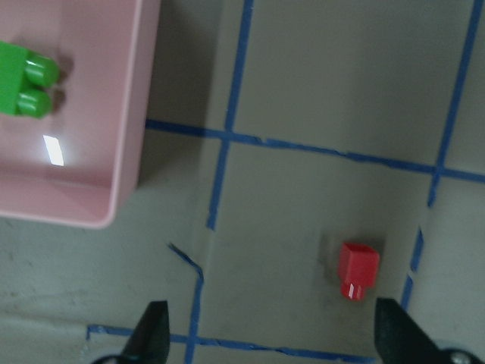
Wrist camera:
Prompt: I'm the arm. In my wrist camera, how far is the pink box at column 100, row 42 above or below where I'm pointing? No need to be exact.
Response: It's 17 cm up.

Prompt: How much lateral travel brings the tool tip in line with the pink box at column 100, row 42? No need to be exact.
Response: That's 16 cm left.

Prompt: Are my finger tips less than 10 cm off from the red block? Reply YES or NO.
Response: NO

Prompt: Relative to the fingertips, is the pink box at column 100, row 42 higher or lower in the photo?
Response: The pink box at column 100, row 42 is higher in the photo.

